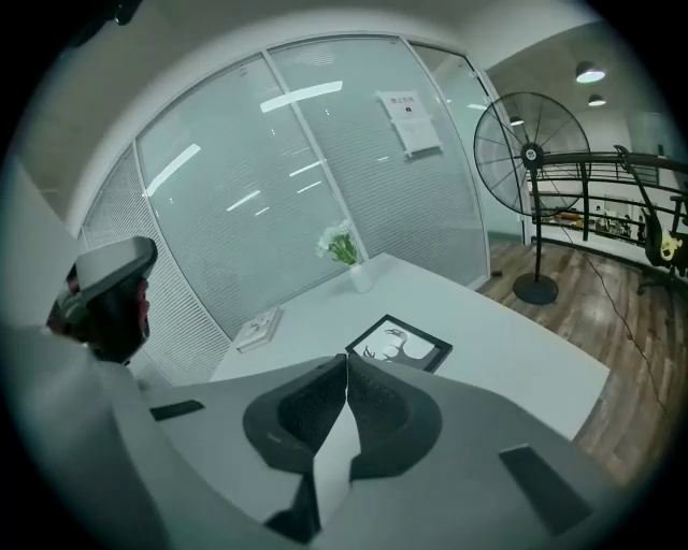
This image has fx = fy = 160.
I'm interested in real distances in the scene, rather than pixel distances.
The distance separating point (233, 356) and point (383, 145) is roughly 137.8 centimeters.
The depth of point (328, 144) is 75.3 centimeters.
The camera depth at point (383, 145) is 80.5 centimeters.
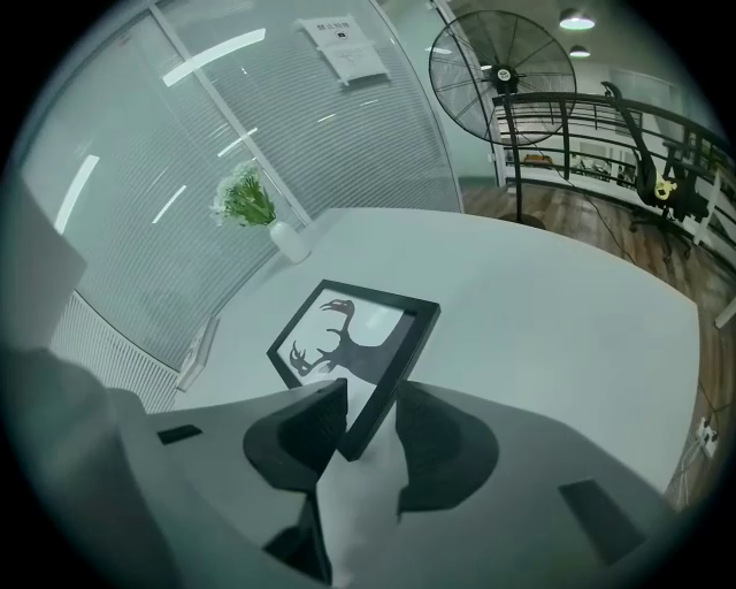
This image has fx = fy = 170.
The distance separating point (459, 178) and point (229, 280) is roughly 244.2 centimeters.
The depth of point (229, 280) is 64.4 centimeters.
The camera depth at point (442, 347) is 14.1 centimeters.
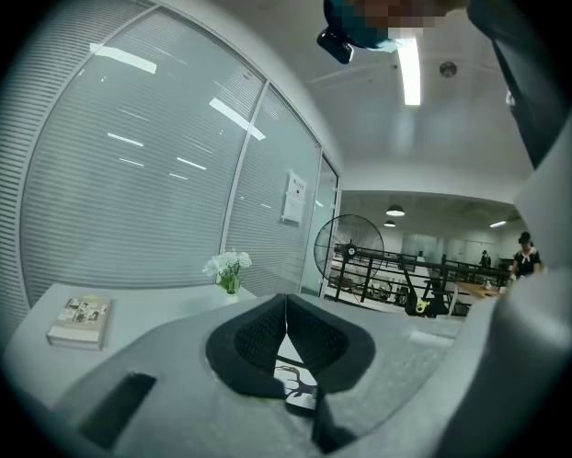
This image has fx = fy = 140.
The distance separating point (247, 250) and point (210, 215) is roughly 37.1 centimeters.
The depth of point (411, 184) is 182.9 centimeters.
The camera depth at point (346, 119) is 181.8 centimeters.
